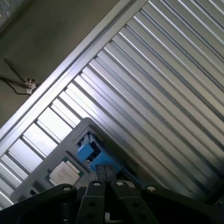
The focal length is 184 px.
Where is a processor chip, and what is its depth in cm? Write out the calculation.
Pixel: (63, 173)
Opposite edges: (55, 167), (73, 183)
Apparent span = sqrt((73 - 55)**2 + (183 - 167)**2) = 24 px
Real span ~ 4.2 cm
Distance = focal length * real span / apparent span = 184 * 4.2 / 24 = 32.2 cm
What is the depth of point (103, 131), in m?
0.331
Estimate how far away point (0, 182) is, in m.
0.333
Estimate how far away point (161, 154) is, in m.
0.334
